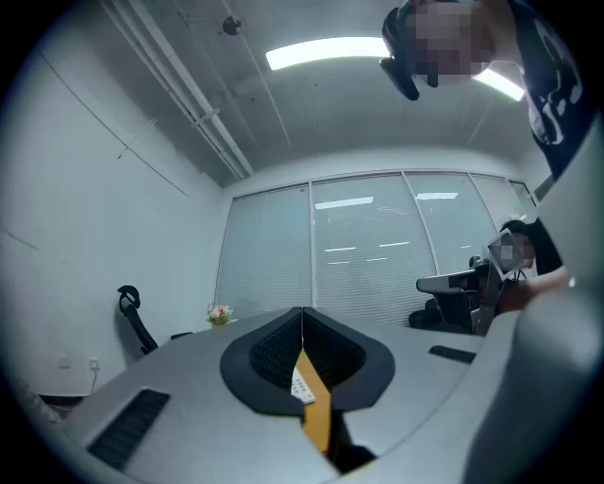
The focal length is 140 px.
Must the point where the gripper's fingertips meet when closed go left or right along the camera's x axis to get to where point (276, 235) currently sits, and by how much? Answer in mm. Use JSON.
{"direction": "left", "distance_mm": 284}

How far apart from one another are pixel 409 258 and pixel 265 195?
1.768 m

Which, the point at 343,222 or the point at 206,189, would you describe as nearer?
the point at 343,222

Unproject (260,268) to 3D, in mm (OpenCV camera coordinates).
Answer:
(-418, 294, 1418)

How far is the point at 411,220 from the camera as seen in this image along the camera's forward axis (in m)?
1.193

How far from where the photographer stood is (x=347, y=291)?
112.9 centimetres

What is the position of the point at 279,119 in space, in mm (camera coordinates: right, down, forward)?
(-284, -1577, 1523)

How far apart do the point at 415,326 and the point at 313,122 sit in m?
2.739

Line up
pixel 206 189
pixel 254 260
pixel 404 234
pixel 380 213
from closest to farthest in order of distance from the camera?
1. pixel 404 234
2. pixel 380 213
3. pixel 254 260
4. pixel 206 189

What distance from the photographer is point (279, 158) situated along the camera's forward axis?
2033mm

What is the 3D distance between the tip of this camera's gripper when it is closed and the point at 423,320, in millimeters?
1180

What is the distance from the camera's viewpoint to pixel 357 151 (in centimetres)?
170.7

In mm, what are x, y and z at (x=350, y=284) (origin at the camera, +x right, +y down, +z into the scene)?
(415, 371, 1145)

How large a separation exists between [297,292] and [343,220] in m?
0.818

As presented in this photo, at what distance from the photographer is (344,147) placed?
1787mm

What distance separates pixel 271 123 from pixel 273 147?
480 mm

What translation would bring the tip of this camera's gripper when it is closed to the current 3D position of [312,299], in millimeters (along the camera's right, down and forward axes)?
(88, 453, 1059)

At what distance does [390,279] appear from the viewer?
3.499ft

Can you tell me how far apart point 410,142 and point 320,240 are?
2070 millimetres

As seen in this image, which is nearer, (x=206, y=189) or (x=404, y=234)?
(x=404, y=234)

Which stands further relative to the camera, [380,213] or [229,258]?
[229,258]

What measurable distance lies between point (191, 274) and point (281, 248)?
1082mm

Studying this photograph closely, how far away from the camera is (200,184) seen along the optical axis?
5.448ft

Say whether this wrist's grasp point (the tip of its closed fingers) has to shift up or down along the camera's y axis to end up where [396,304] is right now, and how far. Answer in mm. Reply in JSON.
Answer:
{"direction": "down", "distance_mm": 470}

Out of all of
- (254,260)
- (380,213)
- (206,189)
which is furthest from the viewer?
(206,189)

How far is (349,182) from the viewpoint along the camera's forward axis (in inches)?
60.86

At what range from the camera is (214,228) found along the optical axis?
70.82 inches
